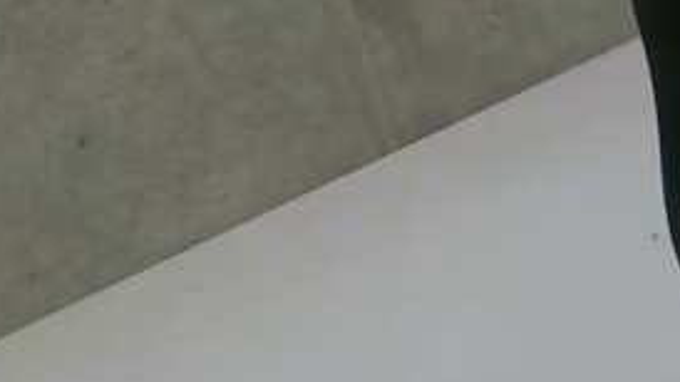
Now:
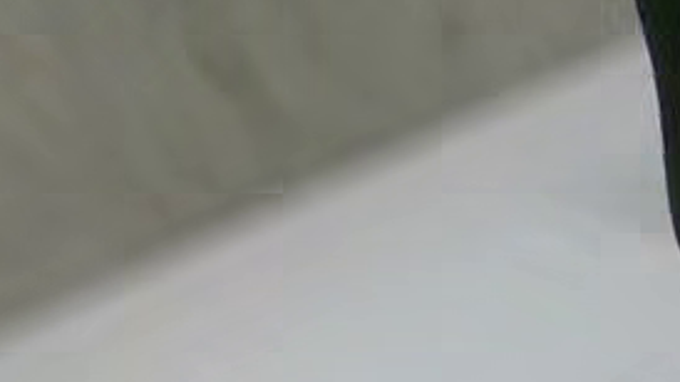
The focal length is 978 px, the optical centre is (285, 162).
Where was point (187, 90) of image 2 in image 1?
[337, 14]
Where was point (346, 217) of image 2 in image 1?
[504, 132]
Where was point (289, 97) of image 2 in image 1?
[436, 24]
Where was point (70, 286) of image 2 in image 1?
[224, 213]
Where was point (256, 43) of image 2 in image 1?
out of view
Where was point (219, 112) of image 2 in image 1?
[368, 37]
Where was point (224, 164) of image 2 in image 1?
[374, 91]
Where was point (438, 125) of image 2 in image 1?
[583, 55]
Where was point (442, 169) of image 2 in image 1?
[598, 87]
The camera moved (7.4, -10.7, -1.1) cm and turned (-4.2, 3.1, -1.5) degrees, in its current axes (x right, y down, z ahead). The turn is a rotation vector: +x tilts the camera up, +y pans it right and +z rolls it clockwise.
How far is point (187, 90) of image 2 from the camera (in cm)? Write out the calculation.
In image 1: (337, 14)
Lens distortion: small
Corrected for the turn = (337, 14) rotated by (4.2, -3.1, 1.5) degrees = (289, -59)
Disparity in y = -59 − 90 = -149 px
Pixels from centre = -59 − 162 = -221 px
Depth = (focal length × move down − pixels from centre × move ahead) ÷ disparity = (978 × (-10.7) − (-221) × (-1.1)) ÷ (-149) = (-10464.6 − 243.1) ÷ (-149) = -10707.7 ÷ (-149) = 71.9 cm
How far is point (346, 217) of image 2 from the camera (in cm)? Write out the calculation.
In image 1: (504, 132)
Lens distortion: small
Corrected for the turn = (504, 132) rotated by (4.2, -3.1, 1.5) degrees = (452, 66)
Disparity in y = 66 − 217 = -151 px
Pixels from centre = 66 − 162 = -96 px
Depth = (focal length × move down − pixels from centre × move ahead) ÷ disparity = (978 × (-10.7) − (-96) × (-1.1)) ÷ (-151) = (-10464.6 − 105.6) ÷ (-151) = -10570.2 ÷ (-151) = 70.0 cm
